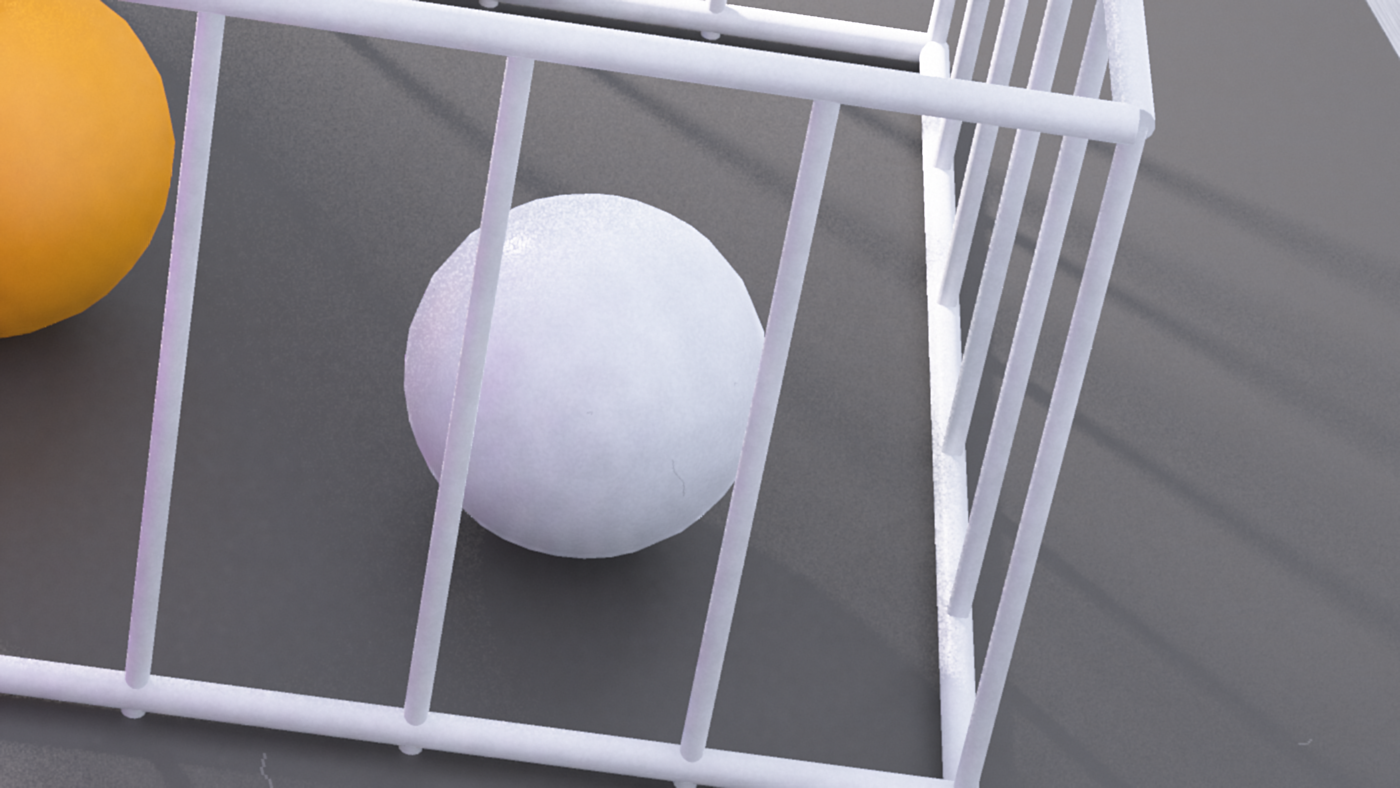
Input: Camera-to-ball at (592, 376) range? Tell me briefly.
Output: The camera is 79.1 cm from the ball at (592, 376).
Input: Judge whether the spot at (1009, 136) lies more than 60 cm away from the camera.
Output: Yes.
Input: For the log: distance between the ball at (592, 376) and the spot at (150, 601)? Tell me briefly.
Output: Somewhere around 8.4 cm.
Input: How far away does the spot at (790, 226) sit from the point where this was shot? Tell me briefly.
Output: The spot at (790, 226) sits about 72.0 cm away.
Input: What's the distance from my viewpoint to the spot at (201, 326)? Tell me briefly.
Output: That's 86.9 cm.
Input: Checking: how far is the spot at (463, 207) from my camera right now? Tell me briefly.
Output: 91.3 cm, roughly.
